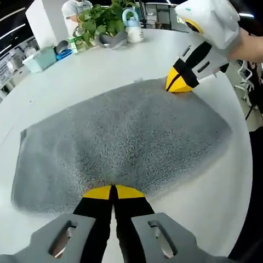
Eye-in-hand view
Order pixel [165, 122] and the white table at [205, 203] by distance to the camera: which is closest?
white table at [205, 203]
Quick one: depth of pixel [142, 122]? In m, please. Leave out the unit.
0.156
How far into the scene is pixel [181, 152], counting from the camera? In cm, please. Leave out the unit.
13.0
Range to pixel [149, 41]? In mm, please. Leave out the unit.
501
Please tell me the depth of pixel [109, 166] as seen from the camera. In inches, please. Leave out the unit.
4.9
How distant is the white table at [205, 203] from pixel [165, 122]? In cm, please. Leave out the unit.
12.1
